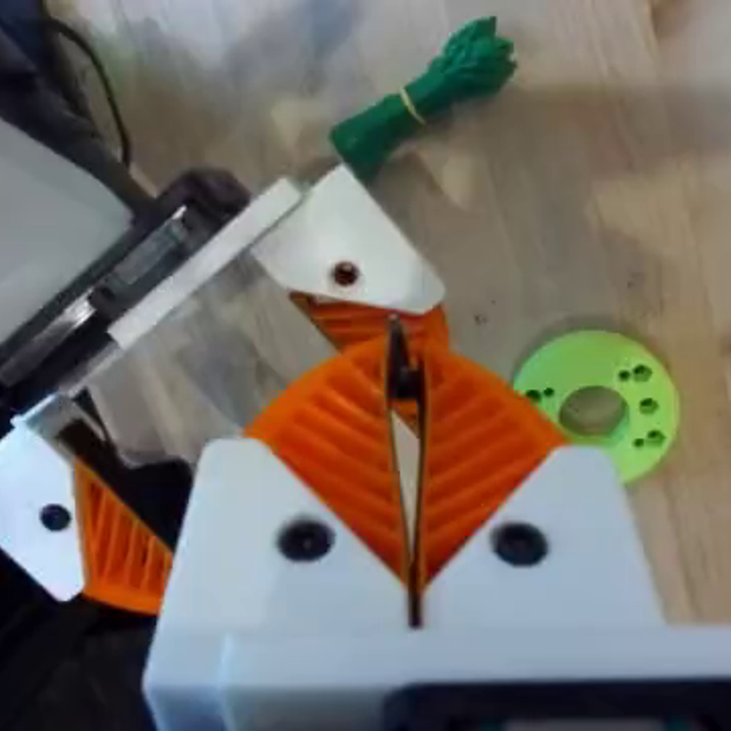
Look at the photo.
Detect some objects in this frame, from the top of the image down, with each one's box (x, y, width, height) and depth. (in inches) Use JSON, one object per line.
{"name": "green zip tie bundle", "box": [329, 16, 187, 165], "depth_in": 13.6}
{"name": "lime green plastic ring", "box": [514, 331, 166, 152], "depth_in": 15.5}

